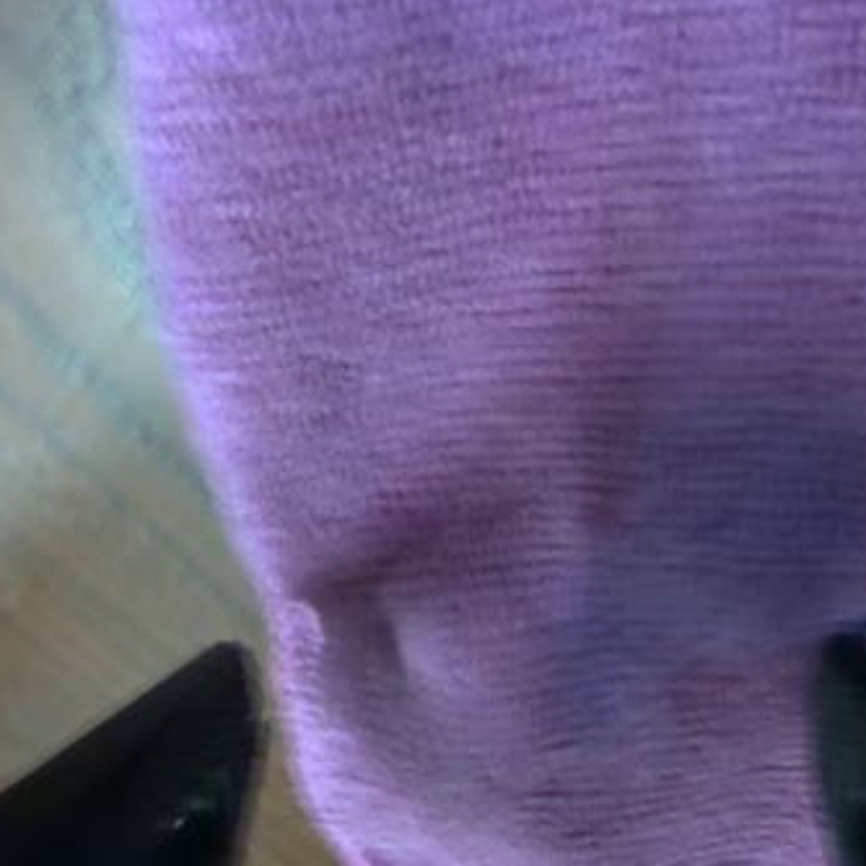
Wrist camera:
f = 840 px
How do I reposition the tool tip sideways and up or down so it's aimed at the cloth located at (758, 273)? 21 millimeters right and 50 millimeters up.
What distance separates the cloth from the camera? 75 millimeters.
